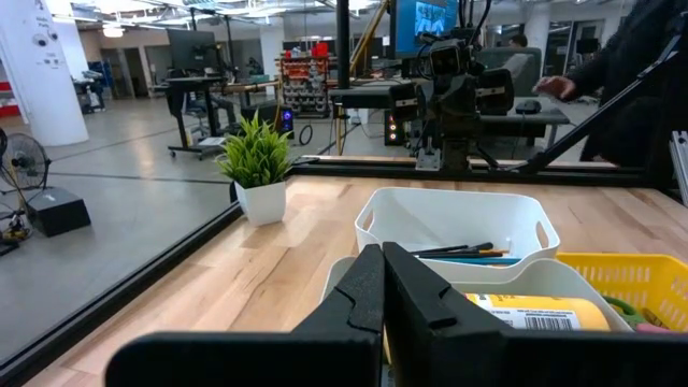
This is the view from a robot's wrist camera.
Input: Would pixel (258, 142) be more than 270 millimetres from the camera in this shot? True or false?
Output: true
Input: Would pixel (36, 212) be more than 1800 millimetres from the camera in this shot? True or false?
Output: true
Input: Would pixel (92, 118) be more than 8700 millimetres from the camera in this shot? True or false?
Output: false
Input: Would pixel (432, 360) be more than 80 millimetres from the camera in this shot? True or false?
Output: false
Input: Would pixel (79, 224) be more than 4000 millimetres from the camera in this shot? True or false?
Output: false
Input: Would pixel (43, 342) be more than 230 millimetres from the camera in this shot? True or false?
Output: true
